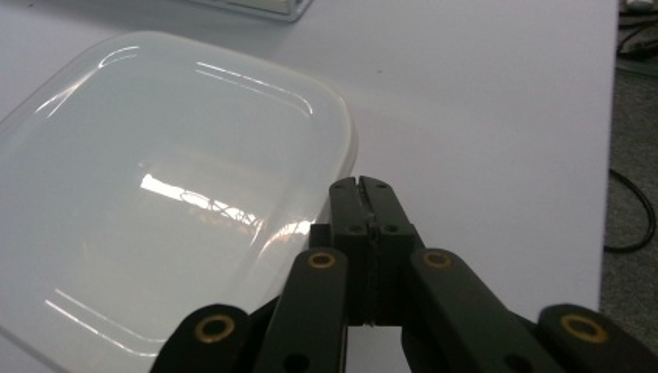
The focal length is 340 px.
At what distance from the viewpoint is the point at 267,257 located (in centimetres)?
16.2

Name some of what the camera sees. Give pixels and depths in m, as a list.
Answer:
- white rounded-square plastic container (166, 190): 0.184 m

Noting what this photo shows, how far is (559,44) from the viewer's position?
21.3 centimetres

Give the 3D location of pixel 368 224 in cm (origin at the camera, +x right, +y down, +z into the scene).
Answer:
(1.0, 1.0, 8.5)

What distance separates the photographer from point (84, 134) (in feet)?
0.67

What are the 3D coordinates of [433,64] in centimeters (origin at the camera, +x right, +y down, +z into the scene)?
(6.6, -7.6, 21.1)

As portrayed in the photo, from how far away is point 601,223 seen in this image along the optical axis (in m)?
0.16

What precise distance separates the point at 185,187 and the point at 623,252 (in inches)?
39.19

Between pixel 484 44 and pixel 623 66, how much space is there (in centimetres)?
118.8

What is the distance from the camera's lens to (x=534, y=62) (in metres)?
0.21

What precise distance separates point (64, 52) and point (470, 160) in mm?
285

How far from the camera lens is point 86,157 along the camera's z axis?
0.20 metres

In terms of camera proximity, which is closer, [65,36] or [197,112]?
[197,112]

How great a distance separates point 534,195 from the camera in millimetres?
168

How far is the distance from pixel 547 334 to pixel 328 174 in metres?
0.13

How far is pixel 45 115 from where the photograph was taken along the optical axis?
0.691 feet

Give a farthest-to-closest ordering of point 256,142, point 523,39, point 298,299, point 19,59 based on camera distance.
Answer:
point 19,59 → point 523,39 → point 256,142 → point 298,299

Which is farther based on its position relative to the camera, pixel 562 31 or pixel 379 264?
pixel 562 31
